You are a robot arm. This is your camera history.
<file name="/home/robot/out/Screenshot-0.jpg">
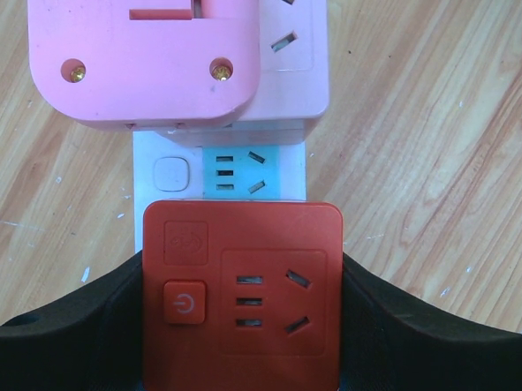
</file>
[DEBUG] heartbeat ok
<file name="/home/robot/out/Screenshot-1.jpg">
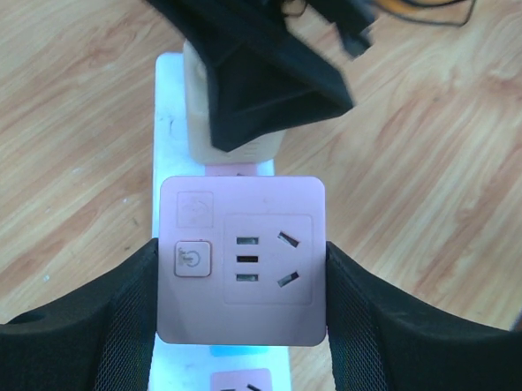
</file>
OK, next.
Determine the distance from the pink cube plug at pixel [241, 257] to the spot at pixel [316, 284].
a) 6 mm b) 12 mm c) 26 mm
c
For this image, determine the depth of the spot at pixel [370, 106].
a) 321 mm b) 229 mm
a
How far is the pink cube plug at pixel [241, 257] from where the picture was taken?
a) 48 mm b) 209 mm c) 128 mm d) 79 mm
c
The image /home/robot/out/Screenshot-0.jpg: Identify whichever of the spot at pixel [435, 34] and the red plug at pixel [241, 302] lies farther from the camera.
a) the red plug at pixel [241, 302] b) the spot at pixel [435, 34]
b
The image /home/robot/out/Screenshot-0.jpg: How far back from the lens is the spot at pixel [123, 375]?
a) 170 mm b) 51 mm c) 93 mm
c
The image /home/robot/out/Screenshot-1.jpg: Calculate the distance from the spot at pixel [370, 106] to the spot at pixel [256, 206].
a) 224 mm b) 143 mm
a
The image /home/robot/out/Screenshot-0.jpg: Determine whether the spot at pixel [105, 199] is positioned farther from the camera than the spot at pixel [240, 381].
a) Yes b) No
a
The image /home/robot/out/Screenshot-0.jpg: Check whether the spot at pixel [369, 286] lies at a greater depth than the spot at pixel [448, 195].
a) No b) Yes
a
